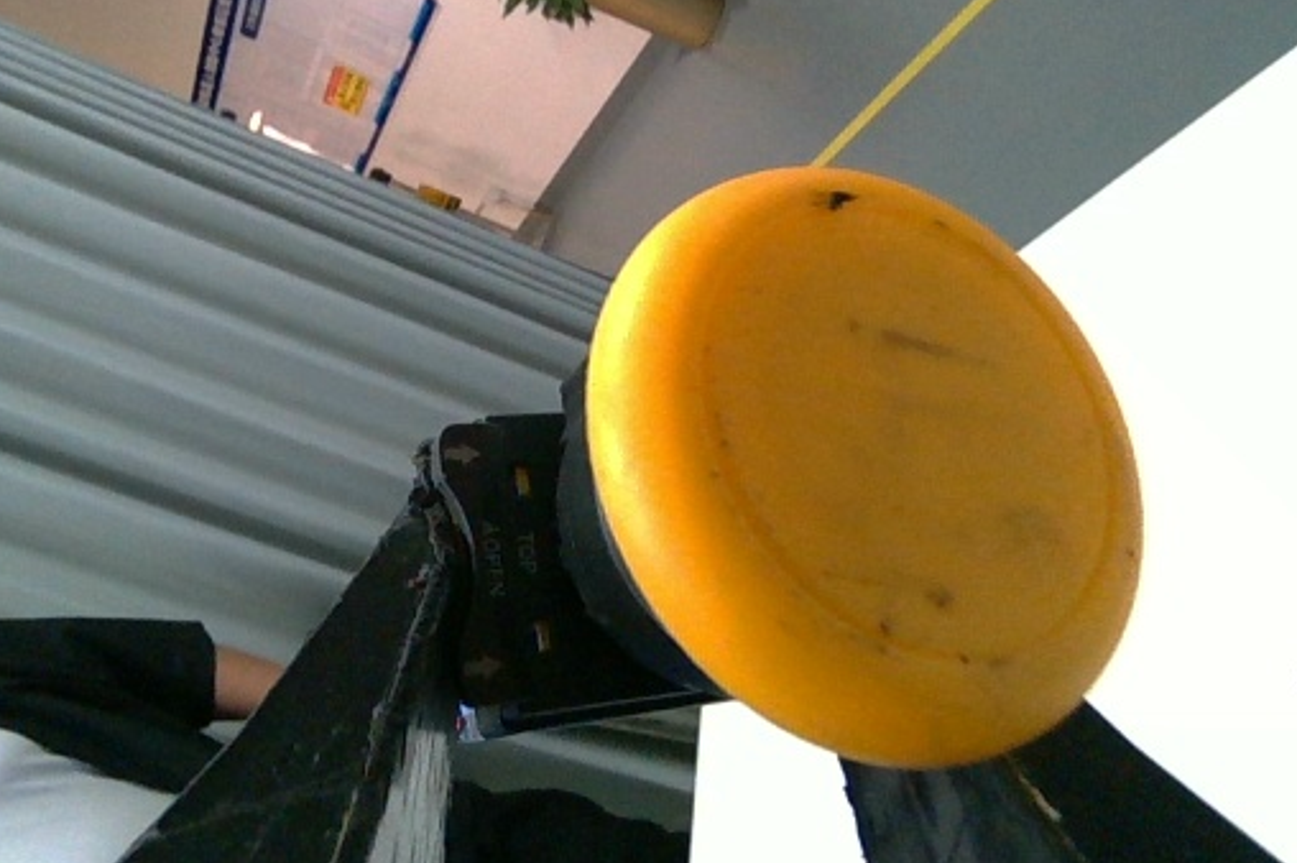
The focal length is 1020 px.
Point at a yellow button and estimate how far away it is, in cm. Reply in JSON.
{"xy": [869, 481], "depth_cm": 6.1}
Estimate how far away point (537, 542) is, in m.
0.091
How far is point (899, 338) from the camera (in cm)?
6.5
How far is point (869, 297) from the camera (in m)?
0.066
